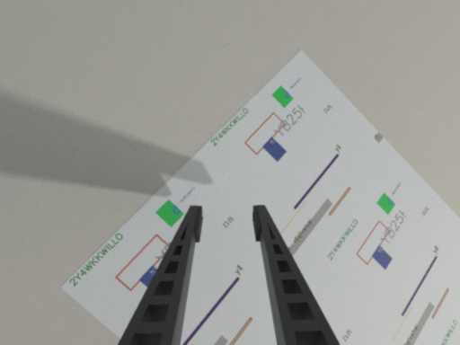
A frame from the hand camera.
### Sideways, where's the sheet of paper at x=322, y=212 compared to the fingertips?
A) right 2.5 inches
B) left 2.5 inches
A)

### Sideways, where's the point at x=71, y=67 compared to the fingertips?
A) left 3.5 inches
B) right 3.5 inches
A)

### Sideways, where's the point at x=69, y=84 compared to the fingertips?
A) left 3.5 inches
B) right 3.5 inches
A)

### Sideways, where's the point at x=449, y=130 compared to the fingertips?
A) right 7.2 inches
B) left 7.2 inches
A)

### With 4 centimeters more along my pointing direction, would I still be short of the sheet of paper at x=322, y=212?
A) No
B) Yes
A)

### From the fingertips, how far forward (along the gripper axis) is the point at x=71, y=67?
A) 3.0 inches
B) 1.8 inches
B)

